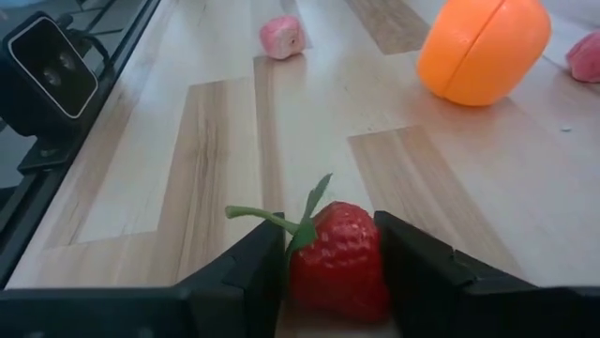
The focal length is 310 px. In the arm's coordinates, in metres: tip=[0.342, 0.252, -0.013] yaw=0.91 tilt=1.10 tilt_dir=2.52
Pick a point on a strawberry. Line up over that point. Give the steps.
Strawberry: at (337, 258)
Going straight down, the gripper lands at: (331, 223)
Error right in the picture ≈ 0.001 m
Error up in the picture ≈ -0.022 m
Picture right, in the arm's axes = (cos(yaw), sin(yaw)) = (cos(0.91), sin(0.91)) = (0.614, 0.790)
Picture up, in the arm's axes = (-sin(yaw), cos(yaw)) = (-0.790, 0.614)
Move = error right × picture right + error up × picture up = 0.001 × (0.614, 0.790) + (-0.022) × (-0.790, 0.614) = (0.018, -0.013) m
New position = tip + move = (0.342, 0.252) + (0.018, -0.013) = (0.360, 0.239) m
Distance to move = √(0.018² + (-0.013)²) = 0.022 m
Lined up to begin with (within 0.02 m)? 0.022 ≥ 0.02, so no
